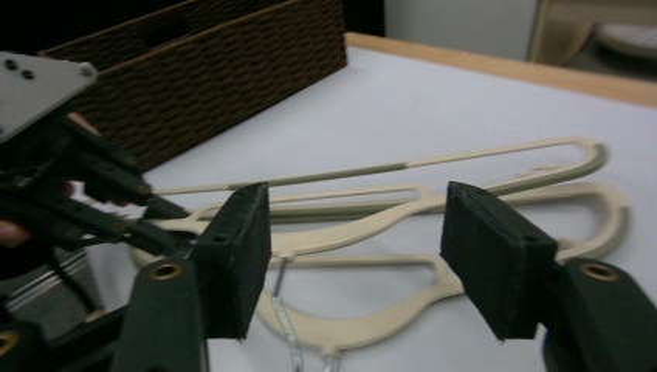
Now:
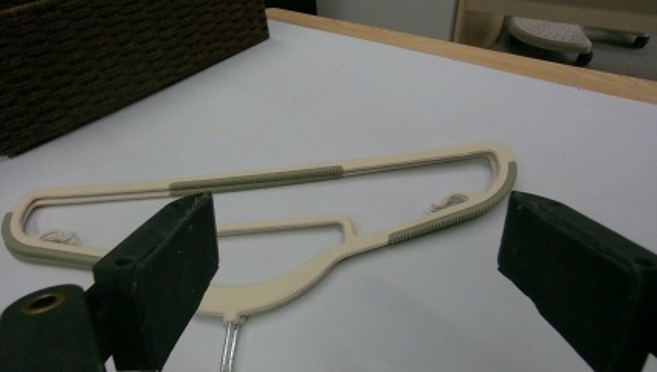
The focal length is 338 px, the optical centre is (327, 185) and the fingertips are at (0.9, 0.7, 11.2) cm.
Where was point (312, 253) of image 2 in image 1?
[406, 291]
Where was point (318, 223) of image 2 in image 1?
[408, 261]
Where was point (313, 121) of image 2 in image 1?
[397, 152]
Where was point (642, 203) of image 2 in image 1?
out of view
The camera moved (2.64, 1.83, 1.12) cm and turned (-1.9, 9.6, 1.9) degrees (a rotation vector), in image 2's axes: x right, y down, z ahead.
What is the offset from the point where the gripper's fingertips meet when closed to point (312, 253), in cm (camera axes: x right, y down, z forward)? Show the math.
In image 1: (406, 291)
Lens distortion: small
With the camera's turn undone = (406, 291) rotated by (1.9, -9.6, -1.9) degrees = (351, 275)
Shift in x = 351 − 312 = 39 px
Pixels from centre = 351 − 327 = 24 px
Depth = (focal length × move right − pixels from centre × move ahead) / shift = (338 × 2.64 − 24 × 1.12) / 39 = (892.32 − 26.88) / 39 = 865.44 / 39 = 22.2 cm
Right of the camera = (x − centre x) × depth / focal length = (312 − 327) × 22.2 / 338 = -1.0 cm
Down from the camera = (y − centre y) × depth / focal length = (253 − 185) × 22.2 / 338 = 4.5 cm
Offset = (right, down, depth) − fingertips = (-1.0, 4.5, 22.2) − (0.9, 0.7, 11.2) = (-1.9, 3.8, 11.0) cm
Between the fingers? no
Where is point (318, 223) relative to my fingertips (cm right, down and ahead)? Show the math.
In image 1: (408, 261)
Lens distortion: small
With the camera's turn undone = (408, 261) rotated by (1.9, -9.6, -1.9) degrees = (352, 246)
Shift in x = 352 − 318 = 34 px
Pixels from centre = 352 − 327 = 25 px
Depth = (focal length × move right − pixels from centre × move ahead) / shift = (338 × 2.64 − 25 × 1.12) / 34 = (892.32 − 28) / 34 = 864.32 / 34 = 25.4 cm
Right of the camera = (x − centre x) × depth / focal length = (318 − 327) × 25.4 / 338 = -0.7 cm
Down from the camera = (y − centre y) × depth / focal length = (223 − 185) × 25.4 / 338 = 2.9 cm
Offset = (right, down, depth) − fingertips = (-0.7, 2.9, 25.4) − (0.9, 0.7, 11.2) = (-1.6, 2.2, 14.2) cm
Between the fingers? no
